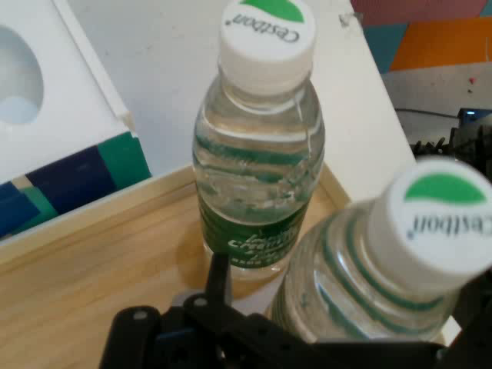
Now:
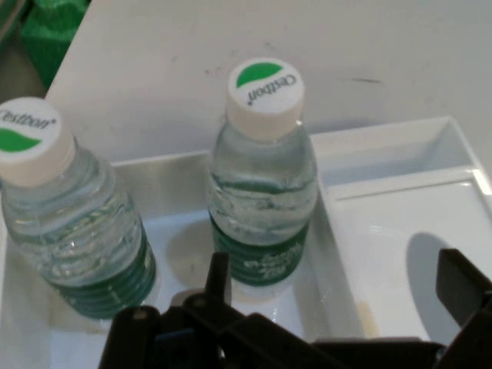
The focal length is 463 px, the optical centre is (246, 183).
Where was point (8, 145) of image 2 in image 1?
out of view
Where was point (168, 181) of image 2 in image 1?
out of view
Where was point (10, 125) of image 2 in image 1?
out of view
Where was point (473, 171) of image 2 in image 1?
out of view
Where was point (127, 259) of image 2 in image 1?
out of view
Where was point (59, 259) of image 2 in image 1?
out of view
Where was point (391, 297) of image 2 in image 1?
out of view
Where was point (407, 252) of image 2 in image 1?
out of view
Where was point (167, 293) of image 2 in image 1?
out of view
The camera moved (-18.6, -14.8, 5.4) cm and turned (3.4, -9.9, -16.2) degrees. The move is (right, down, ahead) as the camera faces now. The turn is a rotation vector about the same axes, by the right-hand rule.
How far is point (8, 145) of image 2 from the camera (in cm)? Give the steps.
Match in image 1: out of view, so can't triangulate
Depth ~ 16.7 cm
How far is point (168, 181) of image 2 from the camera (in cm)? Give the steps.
Match in image 1: out of view, so can't triangulate
Depth ~ 32.0 cm
